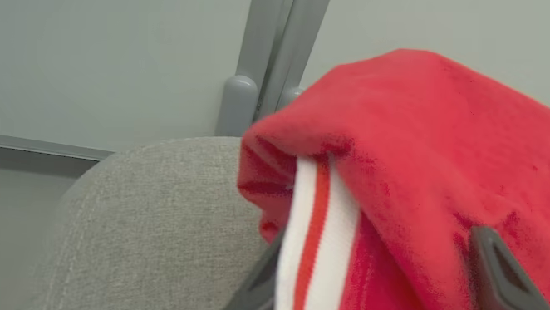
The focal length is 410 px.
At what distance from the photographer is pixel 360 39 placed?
1.707ft

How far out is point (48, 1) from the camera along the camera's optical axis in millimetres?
505

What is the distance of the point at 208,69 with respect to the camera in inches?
21.60

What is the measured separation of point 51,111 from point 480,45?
1.792 feet

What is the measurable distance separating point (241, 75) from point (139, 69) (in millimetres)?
116

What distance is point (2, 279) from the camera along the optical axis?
21.47 inches

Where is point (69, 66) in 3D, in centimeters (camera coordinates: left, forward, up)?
(22.8, 54.8, 9.6)

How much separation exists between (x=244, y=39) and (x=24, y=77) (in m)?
0.26

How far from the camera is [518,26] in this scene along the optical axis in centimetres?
49.7

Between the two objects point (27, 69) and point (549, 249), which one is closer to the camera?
point (549, 249)

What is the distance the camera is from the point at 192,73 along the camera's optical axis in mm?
552

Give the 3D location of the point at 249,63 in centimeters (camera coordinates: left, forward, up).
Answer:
(2.8, 54.3, 10.8)

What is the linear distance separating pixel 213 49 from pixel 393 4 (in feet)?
0.71

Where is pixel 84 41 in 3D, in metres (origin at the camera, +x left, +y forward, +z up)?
(0.204, 0.531, 0.120)

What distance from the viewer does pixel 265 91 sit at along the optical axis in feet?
1.85

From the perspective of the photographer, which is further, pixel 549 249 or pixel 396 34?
pixel 396 34

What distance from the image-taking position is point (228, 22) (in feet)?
1.69

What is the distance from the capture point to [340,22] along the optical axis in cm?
51.1

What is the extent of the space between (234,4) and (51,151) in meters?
0.32

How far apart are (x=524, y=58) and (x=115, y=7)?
0.49 metres

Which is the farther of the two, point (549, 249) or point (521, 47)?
point (521, 47)
